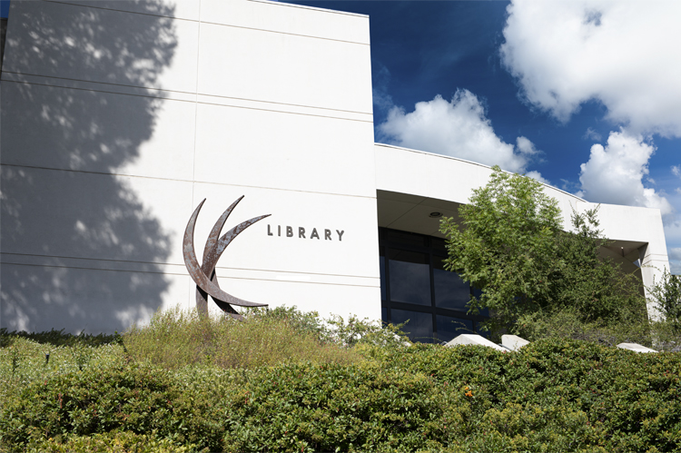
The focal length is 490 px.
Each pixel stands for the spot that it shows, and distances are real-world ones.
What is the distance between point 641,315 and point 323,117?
1213 cm

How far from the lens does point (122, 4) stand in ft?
43.3

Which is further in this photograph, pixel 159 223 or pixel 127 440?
pixel 159 223

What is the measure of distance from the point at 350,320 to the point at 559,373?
5.92 meters

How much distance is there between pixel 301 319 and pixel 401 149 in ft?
24.4

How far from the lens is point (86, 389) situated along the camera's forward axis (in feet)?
15.2

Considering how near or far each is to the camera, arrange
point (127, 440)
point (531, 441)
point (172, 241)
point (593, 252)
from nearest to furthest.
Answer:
point (127, 440), point (531, 441), point (172, 241), point (593, 252)

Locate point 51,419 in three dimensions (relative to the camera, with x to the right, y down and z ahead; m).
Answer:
(-2.58, 1.73, 4.41)

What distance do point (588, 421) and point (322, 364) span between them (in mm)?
3328

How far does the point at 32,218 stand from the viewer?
452 inches

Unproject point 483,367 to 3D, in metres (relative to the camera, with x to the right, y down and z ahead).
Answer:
(2.07, 2.03, 7.13)

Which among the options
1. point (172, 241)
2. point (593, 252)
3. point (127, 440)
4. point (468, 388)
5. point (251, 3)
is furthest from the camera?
point (593, 252)

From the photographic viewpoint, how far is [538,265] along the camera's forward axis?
48.6 ft

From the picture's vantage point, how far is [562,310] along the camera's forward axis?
578 inches

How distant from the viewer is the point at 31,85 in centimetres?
1229

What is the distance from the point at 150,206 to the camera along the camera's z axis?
39.7ft

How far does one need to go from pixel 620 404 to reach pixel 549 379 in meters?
1.01

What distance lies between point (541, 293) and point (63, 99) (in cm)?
1417

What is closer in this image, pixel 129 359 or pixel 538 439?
pixel 538 439

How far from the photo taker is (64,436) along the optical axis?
4.38 m

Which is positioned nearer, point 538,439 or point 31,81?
point 538,439

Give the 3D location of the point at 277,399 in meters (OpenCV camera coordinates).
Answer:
(-0.63, 1.73, 4.92)

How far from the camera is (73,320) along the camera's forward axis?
1114 centimetres
